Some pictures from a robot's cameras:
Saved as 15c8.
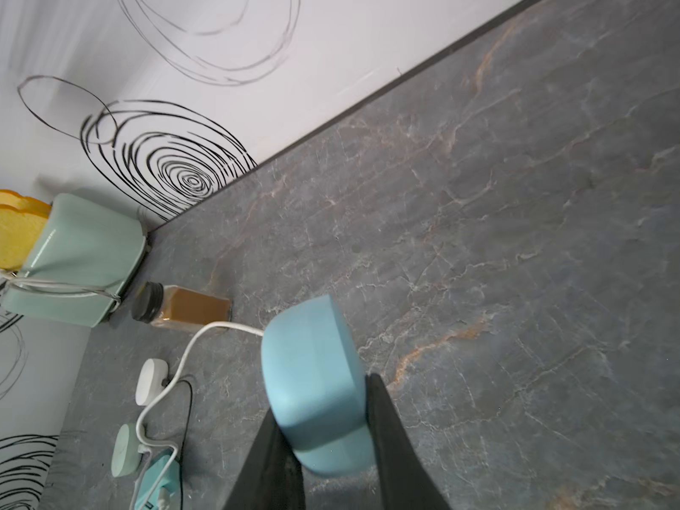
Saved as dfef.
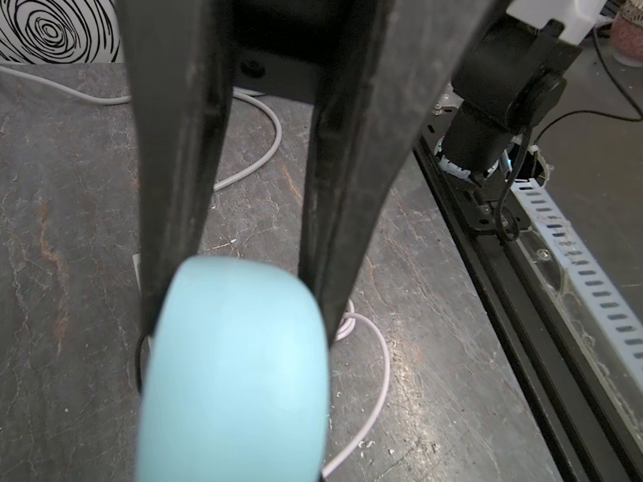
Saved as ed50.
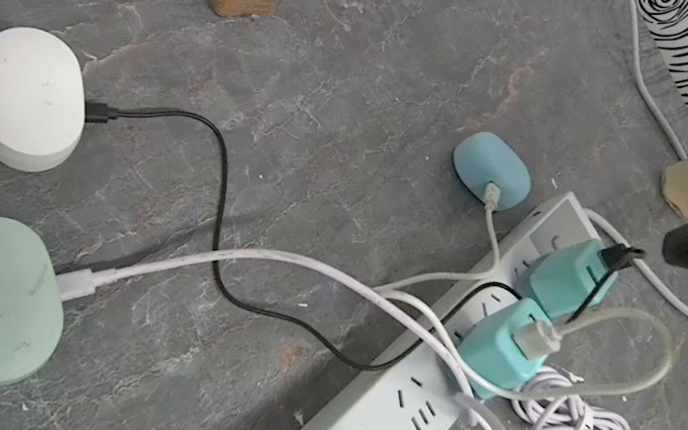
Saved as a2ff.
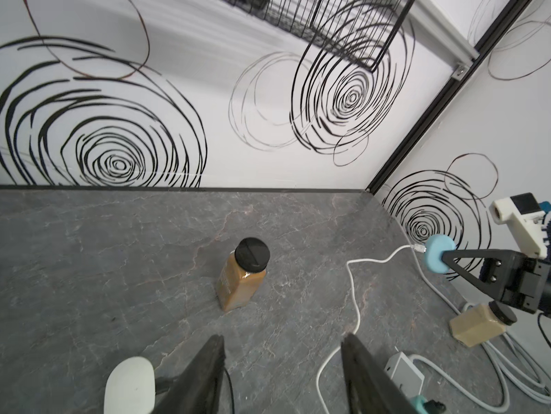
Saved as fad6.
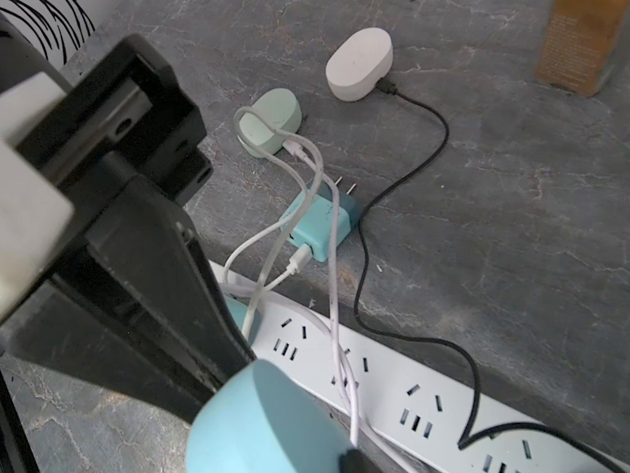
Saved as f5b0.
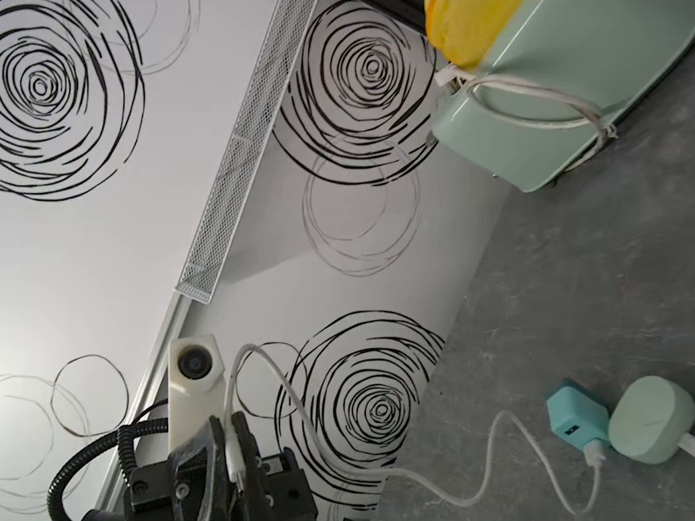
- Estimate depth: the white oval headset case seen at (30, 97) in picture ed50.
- 23.0 cm
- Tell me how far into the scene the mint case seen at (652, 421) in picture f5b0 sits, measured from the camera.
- 34.5 cm
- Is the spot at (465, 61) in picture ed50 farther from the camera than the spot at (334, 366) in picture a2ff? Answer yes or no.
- yes
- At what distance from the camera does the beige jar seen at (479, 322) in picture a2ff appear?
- 43.5 cm
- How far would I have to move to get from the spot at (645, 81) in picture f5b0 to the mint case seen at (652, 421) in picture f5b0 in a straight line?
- 33.6 cm
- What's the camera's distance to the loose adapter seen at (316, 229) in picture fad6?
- 32.4 cm
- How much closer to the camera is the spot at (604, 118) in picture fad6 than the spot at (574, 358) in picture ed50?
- 7.2 cm
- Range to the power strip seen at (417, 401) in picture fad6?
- 28.0 cm
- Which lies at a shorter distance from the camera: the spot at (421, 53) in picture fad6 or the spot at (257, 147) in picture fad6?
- the spot at (257, 147) in picture fad6
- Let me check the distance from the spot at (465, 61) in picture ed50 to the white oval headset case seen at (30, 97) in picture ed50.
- 34.1 cm
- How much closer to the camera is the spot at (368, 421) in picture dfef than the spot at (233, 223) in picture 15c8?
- 23.9 cm
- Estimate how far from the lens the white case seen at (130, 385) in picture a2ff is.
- 22.0 cm
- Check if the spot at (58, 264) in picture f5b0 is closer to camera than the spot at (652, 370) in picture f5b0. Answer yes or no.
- no
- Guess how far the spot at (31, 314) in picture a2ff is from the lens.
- 25.0 cm
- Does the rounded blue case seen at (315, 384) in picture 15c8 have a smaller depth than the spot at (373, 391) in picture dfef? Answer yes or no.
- yes
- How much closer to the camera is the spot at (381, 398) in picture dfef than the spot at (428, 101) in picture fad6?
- 13.4 cm
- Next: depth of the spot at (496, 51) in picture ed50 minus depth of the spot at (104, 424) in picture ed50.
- 26.0 cm
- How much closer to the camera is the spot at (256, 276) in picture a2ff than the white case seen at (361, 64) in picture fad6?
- 10.1 cm
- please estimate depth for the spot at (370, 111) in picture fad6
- 38.9 cm
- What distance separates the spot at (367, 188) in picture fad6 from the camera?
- 35.3 cm
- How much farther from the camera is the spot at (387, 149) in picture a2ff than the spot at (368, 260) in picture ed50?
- 40.0 cm
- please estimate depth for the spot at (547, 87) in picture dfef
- 32.2 cm
